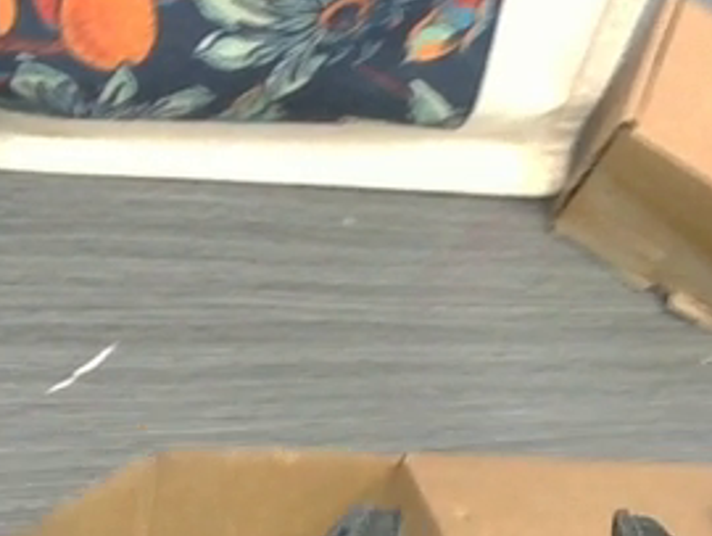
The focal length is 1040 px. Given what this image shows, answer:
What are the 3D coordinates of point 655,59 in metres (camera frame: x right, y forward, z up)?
(0.118, 0.409, 0.082)

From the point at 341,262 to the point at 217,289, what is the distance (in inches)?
1.83

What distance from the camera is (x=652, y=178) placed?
38.2 cm

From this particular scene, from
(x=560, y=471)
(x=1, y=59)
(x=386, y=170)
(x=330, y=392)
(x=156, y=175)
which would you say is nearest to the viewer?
(x=560, y=471)

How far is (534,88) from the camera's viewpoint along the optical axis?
39.1 centimetres

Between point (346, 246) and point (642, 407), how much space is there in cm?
12.4

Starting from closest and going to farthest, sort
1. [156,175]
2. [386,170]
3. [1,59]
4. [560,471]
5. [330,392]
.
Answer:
[560,471], [1,59], [330,392], [156,175], [386,170]

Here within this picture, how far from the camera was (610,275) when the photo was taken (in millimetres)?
413

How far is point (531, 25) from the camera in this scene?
36.8 centimetres

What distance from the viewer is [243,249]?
0.37 m

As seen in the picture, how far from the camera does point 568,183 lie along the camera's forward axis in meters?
0.41

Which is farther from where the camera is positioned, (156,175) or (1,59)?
(156,175)

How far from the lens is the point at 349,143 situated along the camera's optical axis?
385 mm

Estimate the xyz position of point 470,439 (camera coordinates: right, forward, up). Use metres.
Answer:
(0.039, 0.345, -0.058)

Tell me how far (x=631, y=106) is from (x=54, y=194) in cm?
20.0

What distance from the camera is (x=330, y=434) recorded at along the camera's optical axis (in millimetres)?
331

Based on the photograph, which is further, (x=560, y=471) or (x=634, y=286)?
(x=634, y=286)

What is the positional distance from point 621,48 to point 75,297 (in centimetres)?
21.0

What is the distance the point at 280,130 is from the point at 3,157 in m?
0.09

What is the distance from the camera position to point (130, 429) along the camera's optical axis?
313mm

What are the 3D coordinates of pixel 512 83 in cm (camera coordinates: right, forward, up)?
(5.8, 38.5, 6.7)

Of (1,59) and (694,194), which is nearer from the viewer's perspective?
(1,59)

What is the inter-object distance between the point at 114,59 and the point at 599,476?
0.613 ft
